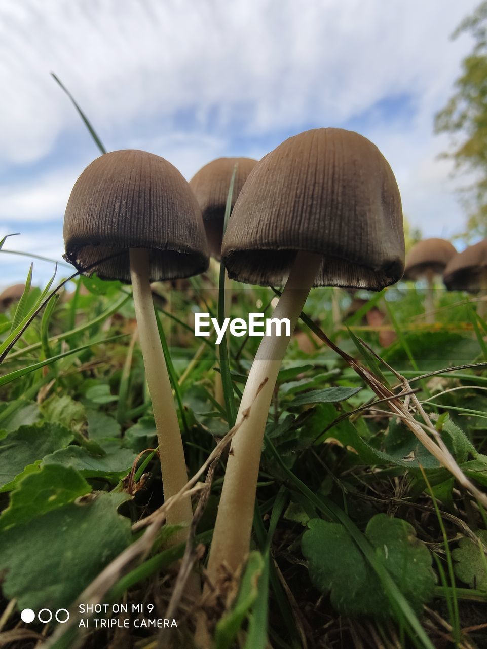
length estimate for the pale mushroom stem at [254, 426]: 6.6 centimetres.
